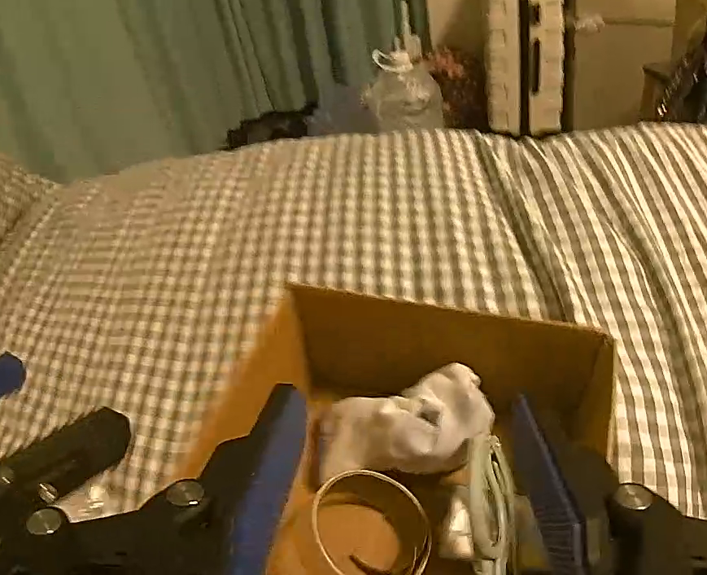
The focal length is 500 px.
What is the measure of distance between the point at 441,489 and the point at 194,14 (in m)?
2.028

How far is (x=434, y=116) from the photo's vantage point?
1576 millimetres

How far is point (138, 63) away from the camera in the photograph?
4.658 ft

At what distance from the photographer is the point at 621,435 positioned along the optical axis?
12.20 inches

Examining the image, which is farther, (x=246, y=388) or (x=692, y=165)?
(x=692, y=165)

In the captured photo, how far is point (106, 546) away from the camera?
71 millimetres

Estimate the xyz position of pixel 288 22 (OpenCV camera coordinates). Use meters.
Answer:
(-0.313, -1.160, 1.991)

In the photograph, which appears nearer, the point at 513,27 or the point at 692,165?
the point at 692,165

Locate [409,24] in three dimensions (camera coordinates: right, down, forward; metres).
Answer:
(0.220, -1.133, 1.947)

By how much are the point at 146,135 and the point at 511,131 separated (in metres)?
1.296

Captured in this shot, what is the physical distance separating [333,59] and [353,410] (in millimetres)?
2081

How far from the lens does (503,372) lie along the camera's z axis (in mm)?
322

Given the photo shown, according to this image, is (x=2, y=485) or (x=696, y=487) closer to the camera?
(x=2, y=485)

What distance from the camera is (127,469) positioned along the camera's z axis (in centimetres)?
39.1

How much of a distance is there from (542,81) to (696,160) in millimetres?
1276

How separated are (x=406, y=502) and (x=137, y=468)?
0.236 meters

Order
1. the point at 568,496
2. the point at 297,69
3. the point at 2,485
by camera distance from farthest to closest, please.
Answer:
the point at 297,69 > the point at 2,485 > the point at 568,496

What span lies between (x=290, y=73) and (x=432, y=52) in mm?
710

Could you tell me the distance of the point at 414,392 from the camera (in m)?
0.312

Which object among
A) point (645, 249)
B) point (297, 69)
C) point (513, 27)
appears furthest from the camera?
point (297, 69)

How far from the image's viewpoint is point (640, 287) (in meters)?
0.397

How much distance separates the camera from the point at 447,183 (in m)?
0.540

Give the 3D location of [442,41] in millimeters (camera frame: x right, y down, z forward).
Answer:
(360, -1051, 1940)
